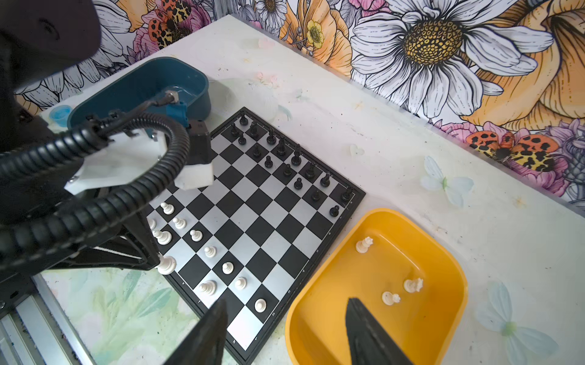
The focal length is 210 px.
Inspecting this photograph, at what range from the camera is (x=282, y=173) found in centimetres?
39.1

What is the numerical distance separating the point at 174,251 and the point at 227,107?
325mm

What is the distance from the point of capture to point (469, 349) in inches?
11.83

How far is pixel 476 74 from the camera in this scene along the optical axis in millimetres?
403

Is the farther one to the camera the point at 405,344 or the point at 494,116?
the point at 494,116

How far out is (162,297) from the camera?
0.312 meters

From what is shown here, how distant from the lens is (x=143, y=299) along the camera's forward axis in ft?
1.015

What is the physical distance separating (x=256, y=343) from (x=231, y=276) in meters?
0.089

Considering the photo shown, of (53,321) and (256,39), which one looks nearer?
(53,321)

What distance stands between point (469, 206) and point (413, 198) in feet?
0.365

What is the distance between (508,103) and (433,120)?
13.1 centimetres

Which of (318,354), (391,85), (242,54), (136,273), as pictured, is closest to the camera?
(318,354)

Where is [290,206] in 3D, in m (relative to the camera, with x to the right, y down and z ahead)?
(0.007, 0.024, 0.362)

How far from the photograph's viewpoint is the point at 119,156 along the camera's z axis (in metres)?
0.146

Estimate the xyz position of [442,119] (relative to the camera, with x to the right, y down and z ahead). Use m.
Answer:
(0.378, -0.168, 0.495)

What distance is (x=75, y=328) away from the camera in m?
0.292

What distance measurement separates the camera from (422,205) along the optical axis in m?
0.400
